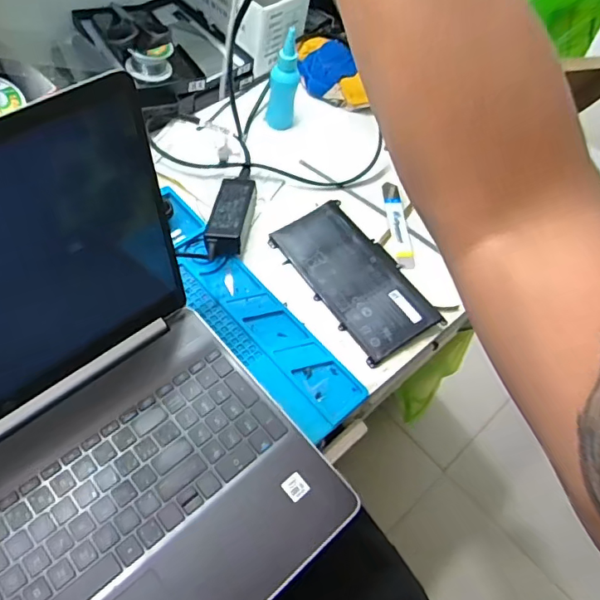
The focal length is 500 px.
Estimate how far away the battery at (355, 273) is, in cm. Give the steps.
Edges: (304, 215), (408, 345)
Actual size ≈ 17.6 cm
Apparent size = √((408 − 304)² + (345 − 215)²) = 166 px
Distance from the camera = focal length × actual size ÷ apparent size = 500 × 17.6 ÷ 166 = 53.0 cm
